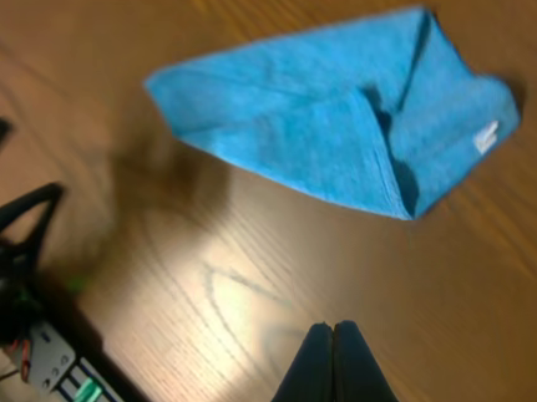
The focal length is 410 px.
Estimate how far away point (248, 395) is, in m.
0.438
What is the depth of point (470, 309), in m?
0.393
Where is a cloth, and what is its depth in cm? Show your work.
Location: (346, 107)
Edge pixels: (216, 155), (510, 92)
Span in pixels = sqrt((510 - 216)^2 + (155 - 92)^2) = 301 px
Physical span: about 30.0 cm
Distance = focal length * physical span / span in pixels = 410 * 30.0 / 301 = 40.9 cm
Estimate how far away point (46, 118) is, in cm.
50.1
